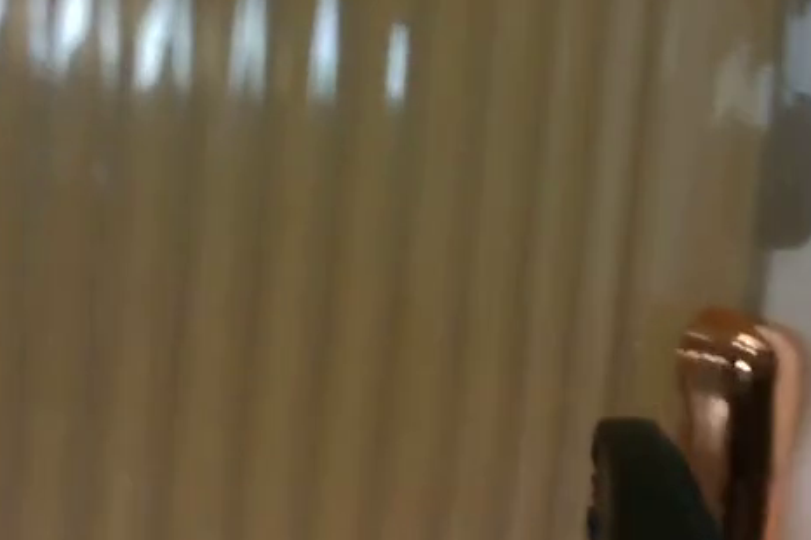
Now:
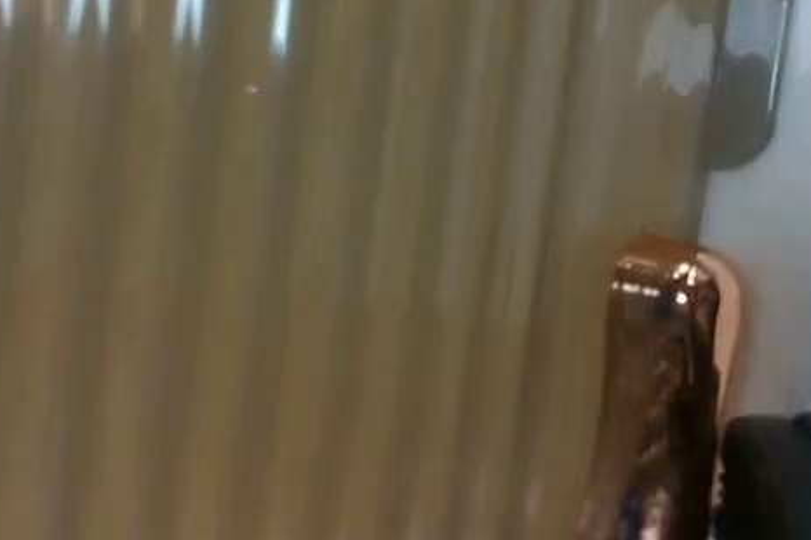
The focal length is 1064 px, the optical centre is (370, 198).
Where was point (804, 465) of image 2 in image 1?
on the gripper
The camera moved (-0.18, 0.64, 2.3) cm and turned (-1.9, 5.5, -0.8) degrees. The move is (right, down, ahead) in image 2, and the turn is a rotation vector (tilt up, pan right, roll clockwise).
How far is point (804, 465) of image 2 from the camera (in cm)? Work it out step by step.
Same point in image 1: it moves with the camera, so can't triangulate
Depth ≈ 10.3 cm
